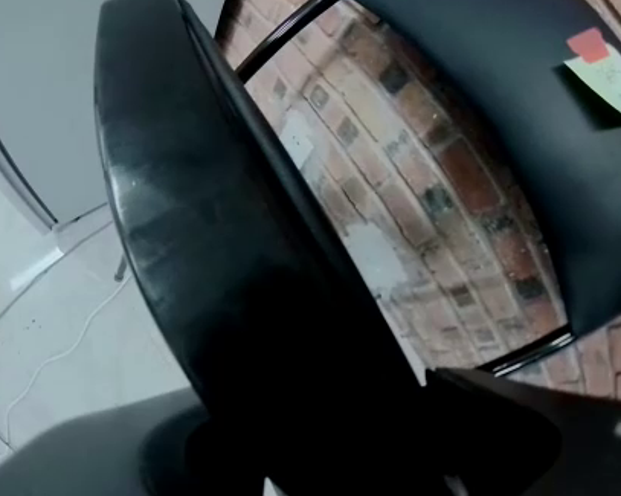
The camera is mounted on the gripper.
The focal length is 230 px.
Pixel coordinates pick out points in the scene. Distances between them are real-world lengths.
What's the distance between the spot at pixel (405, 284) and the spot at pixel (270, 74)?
0.517 m

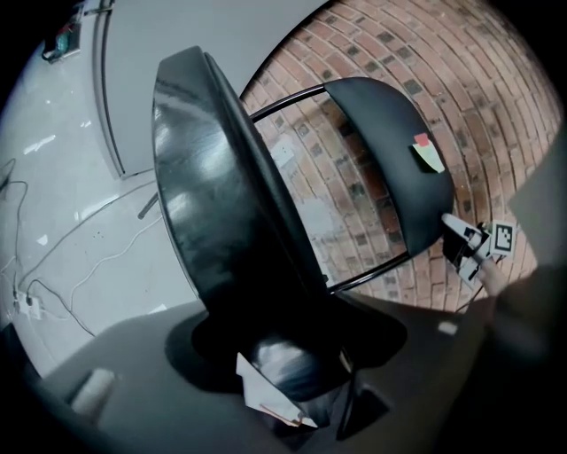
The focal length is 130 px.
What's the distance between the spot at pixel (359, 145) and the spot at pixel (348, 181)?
0.112 m

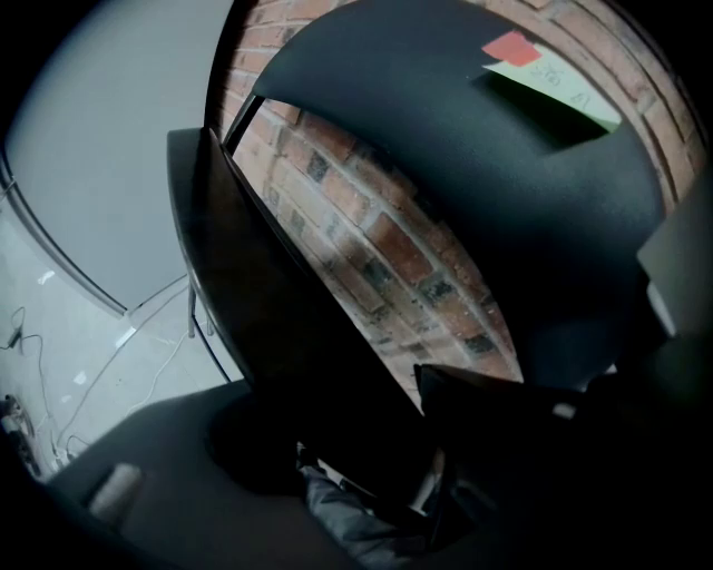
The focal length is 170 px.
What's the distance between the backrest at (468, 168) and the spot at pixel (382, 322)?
0.271 m

